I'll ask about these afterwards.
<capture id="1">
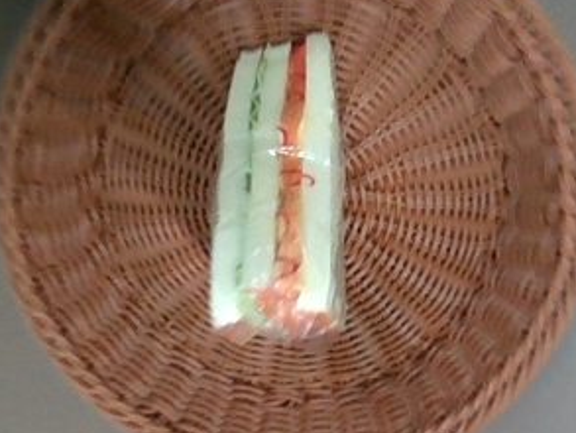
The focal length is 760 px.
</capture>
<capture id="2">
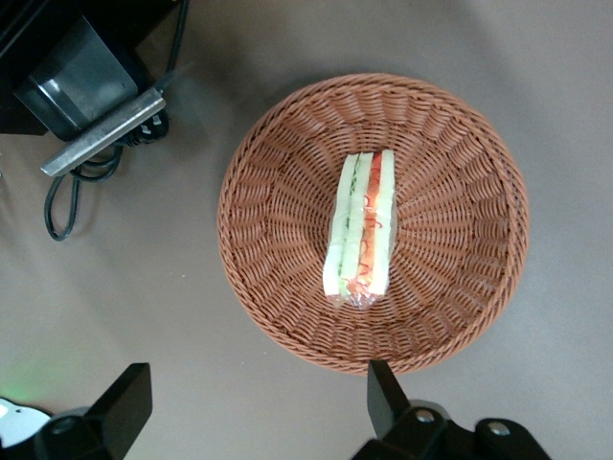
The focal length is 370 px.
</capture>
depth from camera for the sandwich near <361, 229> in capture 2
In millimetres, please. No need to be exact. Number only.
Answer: 312
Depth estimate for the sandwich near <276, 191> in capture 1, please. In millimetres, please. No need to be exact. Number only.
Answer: 327
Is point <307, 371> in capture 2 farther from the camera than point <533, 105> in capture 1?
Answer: yes
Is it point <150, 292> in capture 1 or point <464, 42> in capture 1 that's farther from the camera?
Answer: point <150, 292> in capture 1
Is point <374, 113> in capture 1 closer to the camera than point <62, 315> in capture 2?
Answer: yes
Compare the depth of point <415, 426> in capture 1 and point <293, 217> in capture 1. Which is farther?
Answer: point <415, 426> in capture 1
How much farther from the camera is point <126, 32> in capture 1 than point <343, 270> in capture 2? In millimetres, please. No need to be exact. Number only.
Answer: 97
